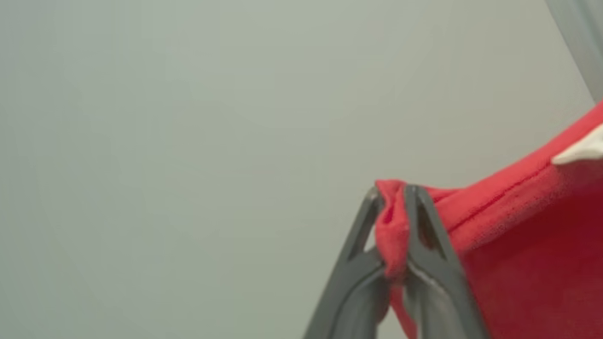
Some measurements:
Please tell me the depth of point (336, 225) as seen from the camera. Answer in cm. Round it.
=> Maybe 40 centimeters.
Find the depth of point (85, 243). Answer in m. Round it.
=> It's about 0.44 meters away.
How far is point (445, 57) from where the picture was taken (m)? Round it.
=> Somewhere near 0.39 meters.
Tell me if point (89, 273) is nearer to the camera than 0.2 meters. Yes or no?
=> No
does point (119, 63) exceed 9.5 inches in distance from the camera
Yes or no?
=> Yes
